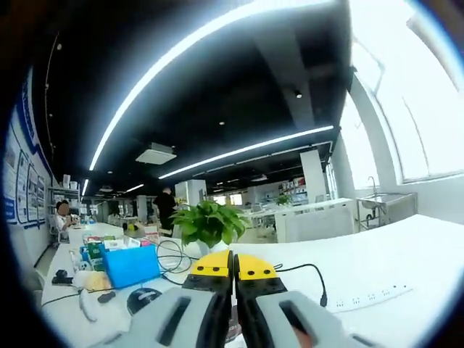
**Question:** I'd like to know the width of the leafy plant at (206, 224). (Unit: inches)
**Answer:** 8.2 inches.

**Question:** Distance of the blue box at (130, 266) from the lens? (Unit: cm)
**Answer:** 37.0 centimetres.

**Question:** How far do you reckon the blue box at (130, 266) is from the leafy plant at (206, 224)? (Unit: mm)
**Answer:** 375 millimetres.

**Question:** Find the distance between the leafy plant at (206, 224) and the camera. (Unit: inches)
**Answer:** 25.0 inches.

